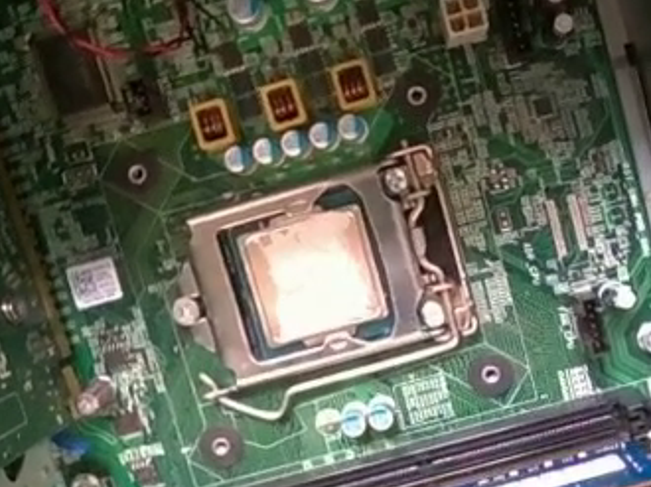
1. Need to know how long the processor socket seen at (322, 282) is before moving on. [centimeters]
7.4 cm
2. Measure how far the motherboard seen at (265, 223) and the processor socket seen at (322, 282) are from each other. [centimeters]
2.1 cm
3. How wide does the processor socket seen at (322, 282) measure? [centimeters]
5.0 cm
